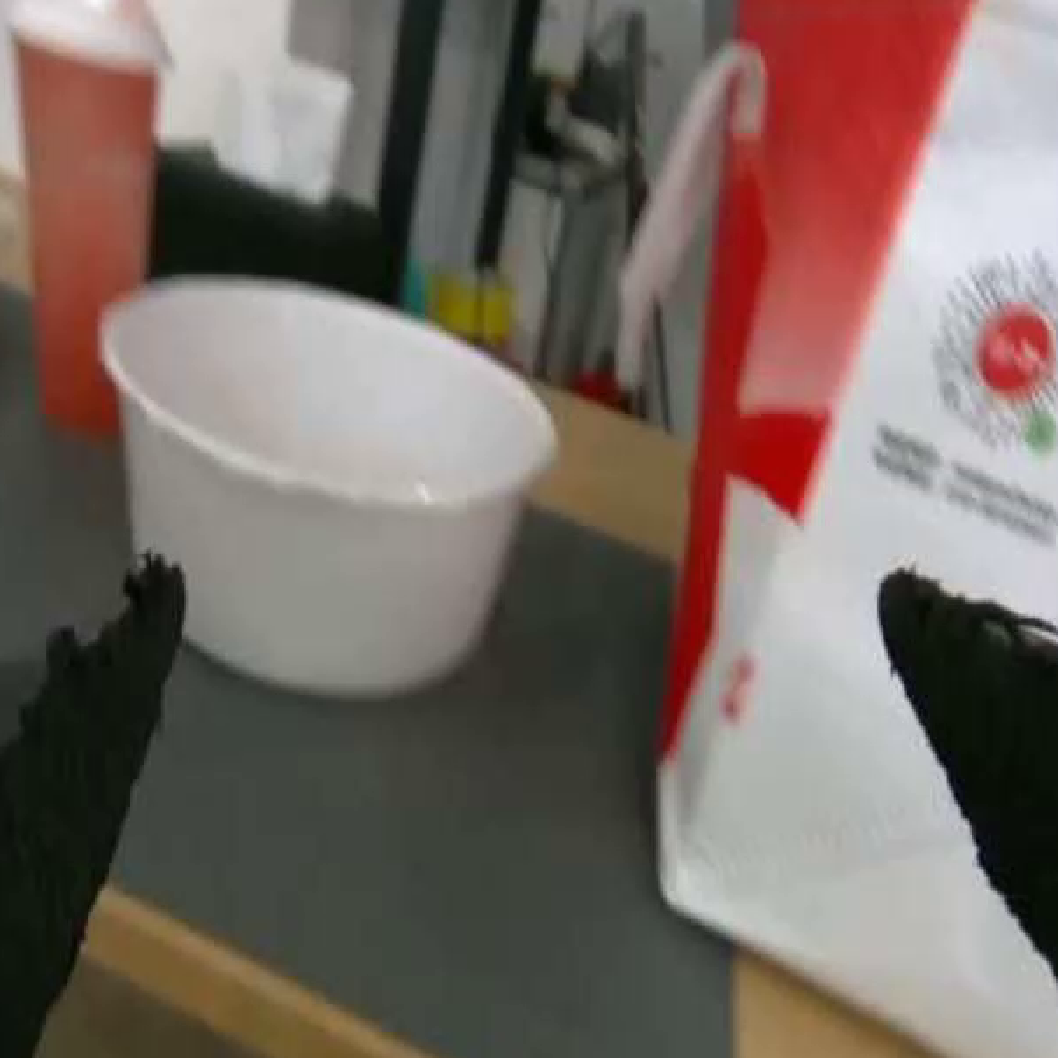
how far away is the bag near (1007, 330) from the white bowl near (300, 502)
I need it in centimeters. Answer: 25.5 centimeters
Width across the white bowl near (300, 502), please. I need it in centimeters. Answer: 18.1 centimeters
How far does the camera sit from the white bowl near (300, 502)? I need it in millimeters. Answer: 348 millimeters
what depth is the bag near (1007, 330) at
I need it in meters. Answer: 0.269 meters
